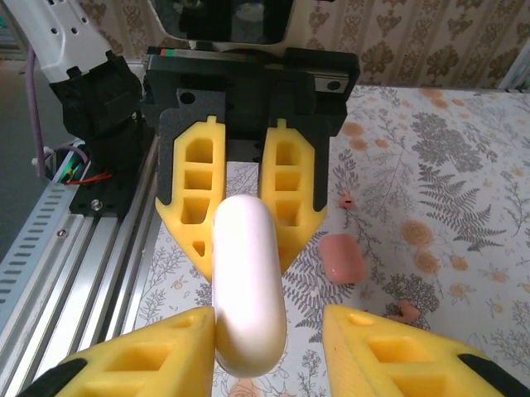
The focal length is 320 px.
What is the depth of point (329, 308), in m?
0.087
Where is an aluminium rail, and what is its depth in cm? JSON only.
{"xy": [91, 248], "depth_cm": 37.7}
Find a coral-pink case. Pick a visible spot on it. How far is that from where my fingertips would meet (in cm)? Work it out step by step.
Where the fingertips would meet: at (271, 321), depth ~ 9.3 cm
Coral-pink case: at (342, 257), depth ~ 35.6 cm
Forward = object depth - fingertip depth = 35.6 - 9.3 = 26.3 cm
Right of the fingertips ~ 8.1 cm
Down from the fingertips ~ 3.0 cm
Straight-line distance = sqrt(forward**2 + right**2 + down**2) = sqrt(26.3**2 + 8.1**2 + 3.0**2) = 27.7 cm
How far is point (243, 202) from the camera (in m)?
0.113
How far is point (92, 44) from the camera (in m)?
0.345
